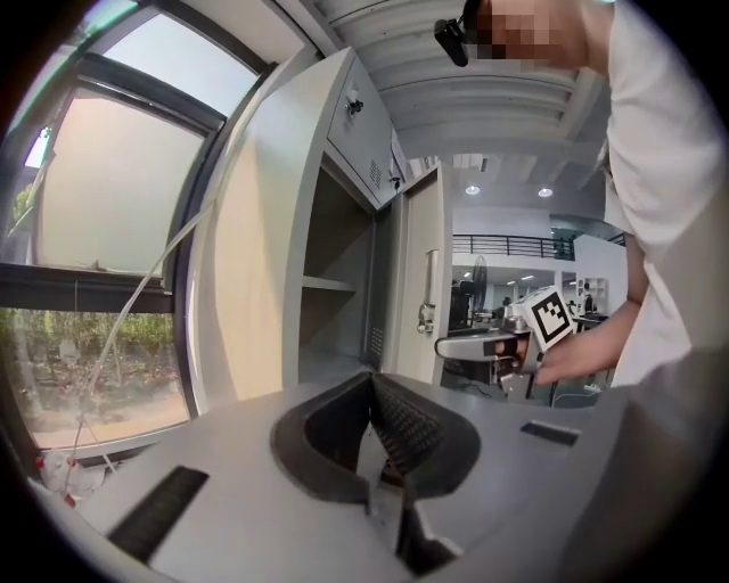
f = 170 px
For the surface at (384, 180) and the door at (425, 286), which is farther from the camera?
The surface at (384, 180) is further.
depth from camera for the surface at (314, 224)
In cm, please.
Approximately 56cm.
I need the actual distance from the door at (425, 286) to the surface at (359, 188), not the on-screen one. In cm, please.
Around 26cm.
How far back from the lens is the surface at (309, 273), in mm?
The surface at (309, 273) sits about 561mm away.
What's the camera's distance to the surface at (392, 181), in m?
It's about 0.55m away.
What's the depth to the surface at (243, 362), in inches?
Somewhere near 10in.
